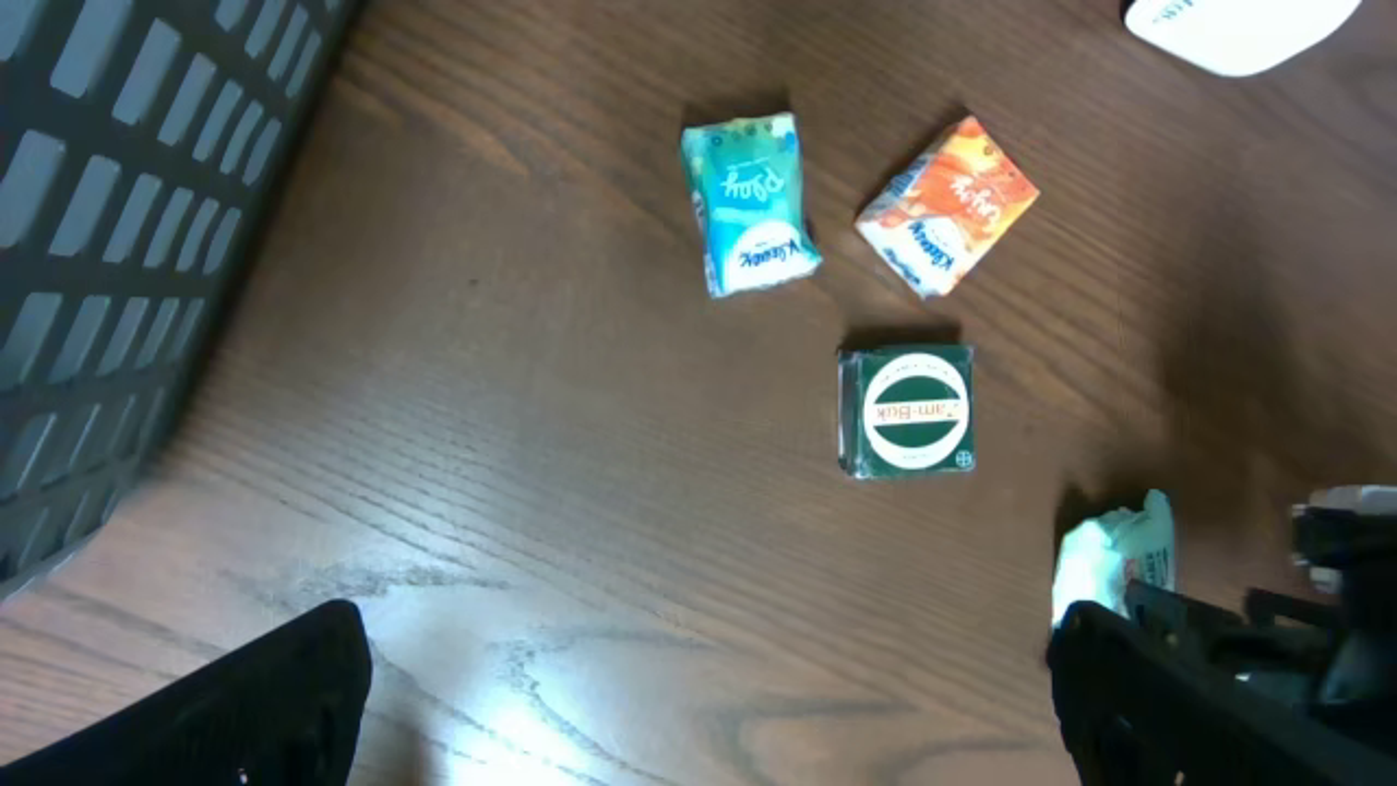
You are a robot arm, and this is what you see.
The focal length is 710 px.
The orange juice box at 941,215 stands 3 centimetres high.
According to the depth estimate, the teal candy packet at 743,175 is 31 centimetres from the camera.
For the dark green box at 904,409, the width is 7 centimetres.
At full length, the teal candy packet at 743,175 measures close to 8 centimetres.
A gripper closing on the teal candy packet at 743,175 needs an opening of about 5 centimetres.
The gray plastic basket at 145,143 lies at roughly 19 centimetres from the camera.
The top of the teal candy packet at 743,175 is 3 centimetres above the table.
